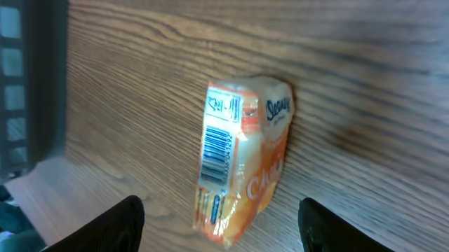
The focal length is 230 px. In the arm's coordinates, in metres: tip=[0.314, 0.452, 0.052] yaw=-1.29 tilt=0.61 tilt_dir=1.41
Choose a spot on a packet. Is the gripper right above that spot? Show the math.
Packet: at (248, 106)
Where the gripper would land: (226, 204)
Gap right in the picture ≈ 0.007 m
Gap up in the picture ≈ 0.043 m
Picture right, in the arm's axes = (cos(yaw), sin(yaw)) = (cos(-1.29), sin(-1.29)) = (0.277, -0.961)
Picture up, in the arm's axes = (-sin(yaw), cos(yaw)) = (0.961, 0.277)
Move = gap right · picture right + gap up · picture up = 0.007 · (0.277, -0.961) + 0.043 · (0.961, 0.277) = (0.043, 0.005) m
Target = tip + move = (0.314, 0.452) + (0.043, 0.005) = (0.357, 0.457) m
Distance to move = √(0.043² + 0.005²) = 0.043 m
Lined up (within 0.02 m)? 0.043 ≥ 0.02, so no
